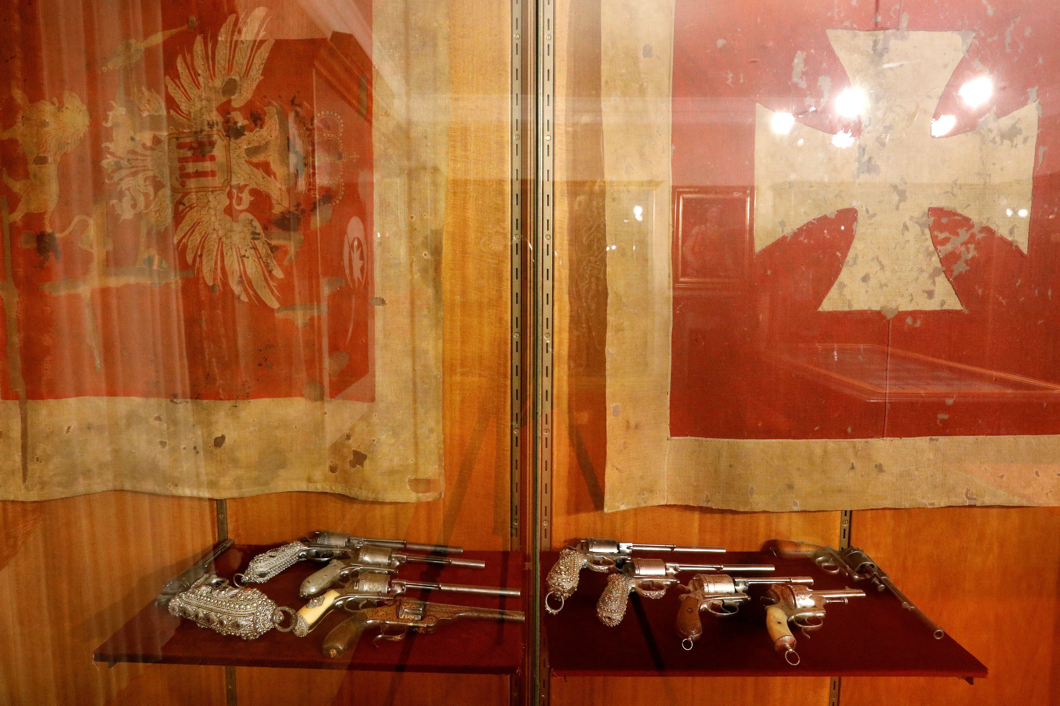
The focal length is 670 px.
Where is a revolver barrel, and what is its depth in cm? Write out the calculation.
Location: (463, 589)
Edges: (395, 582), (522, 594)
Apparent span = sqrt((522 - 395)^2 + (594 - 582)^2) = 128 px
Physical span: about 17.4 cm
Distance = focal length * physical span / apparent span = 670 * 17.4 / 128 = 91.1 cm
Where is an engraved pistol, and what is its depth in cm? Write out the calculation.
Location: (325, 552)
Edges: (236, 574), (461, 548)
Apparent span = sqrt((461 - 236)^2 + (574 - 548)^2) = 226 px
Physical span: about 31.6 cm
Distance = focal length * physical span / apparent span = 670 * 31.6 / 226 = 93.7 cm
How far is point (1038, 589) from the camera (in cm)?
96.8
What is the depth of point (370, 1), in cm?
86.4
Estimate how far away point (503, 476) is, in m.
0.98
